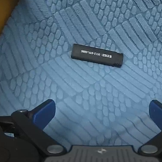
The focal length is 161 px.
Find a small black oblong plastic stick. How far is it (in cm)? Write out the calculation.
Pixel: (97, 57)
Endpoints: (71, 50), (123, 61)
Size in the image = sqrt((123 - 71)^2 + (61 - 50)^2) = 53 px
True size ≈ 8.1 cm
Distance from the camera = focal length * true size / size in the image = 161 * 8.1 / 53 = 24.6 cm
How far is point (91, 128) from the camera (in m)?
0.17
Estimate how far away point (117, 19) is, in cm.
24.1
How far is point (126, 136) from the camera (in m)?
0.18
